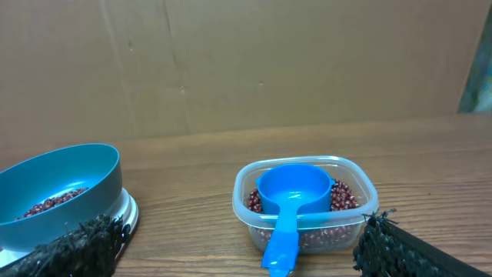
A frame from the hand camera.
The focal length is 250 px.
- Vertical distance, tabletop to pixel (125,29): 262mm
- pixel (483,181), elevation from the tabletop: 0mm
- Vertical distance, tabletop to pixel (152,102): 89mm
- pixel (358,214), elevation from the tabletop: 70mm
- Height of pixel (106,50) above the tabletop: 222mm
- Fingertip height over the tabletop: 182mm
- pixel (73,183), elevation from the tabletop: 51mm
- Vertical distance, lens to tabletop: 254mm
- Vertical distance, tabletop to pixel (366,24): 221mm
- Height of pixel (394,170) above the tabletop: 0mm
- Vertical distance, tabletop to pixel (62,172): 71mm
